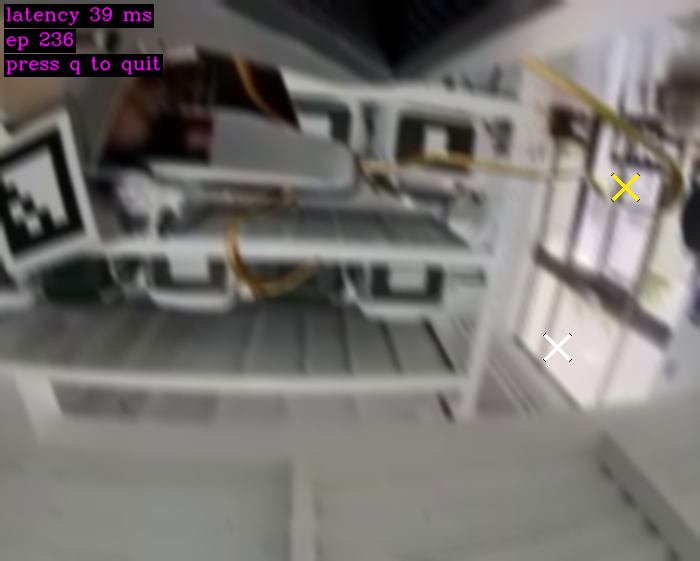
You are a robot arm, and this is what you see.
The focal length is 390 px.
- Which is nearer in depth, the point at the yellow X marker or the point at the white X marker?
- the point at the yellow X marker
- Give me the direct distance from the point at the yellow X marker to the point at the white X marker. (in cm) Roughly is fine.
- 249 centimeters
